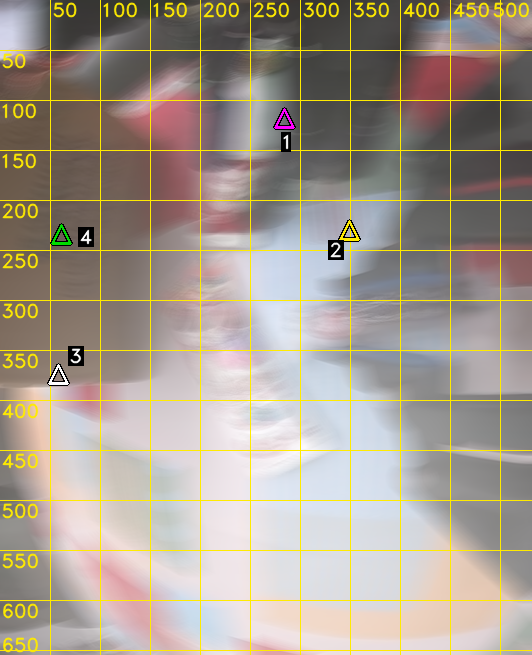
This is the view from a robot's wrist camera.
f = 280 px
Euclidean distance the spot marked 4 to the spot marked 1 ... 143 mm
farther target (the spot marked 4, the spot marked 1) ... the spot marked 4
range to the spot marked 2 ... 130 mm
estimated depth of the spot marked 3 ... 123 mm
